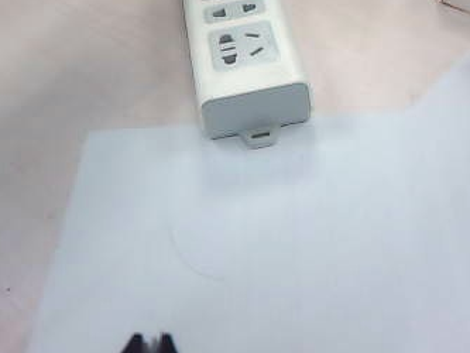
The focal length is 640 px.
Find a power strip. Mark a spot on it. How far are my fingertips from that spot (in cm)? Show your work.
Where the fingertips would meet: at (150, 342), depth ≈ 9.6 cm
Power strip: at (250, 79), depth ≈ 31.6 cm
Ahead = object depth − fingertip depth = 31.6 − 9.6 = 22.0 cm
Right of the fingertips ≈ 2.9 cm
Down from the fingertips ≈ -4.3 cm
Distance = √(ahead² + right² + down²) = √(22.0² + 2.9² + (-4.3)²) = 22.6 cm
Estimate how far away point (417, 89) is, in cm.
34.0
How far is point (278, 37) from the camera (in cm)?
33.6
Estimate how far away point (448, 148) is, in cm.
30.9
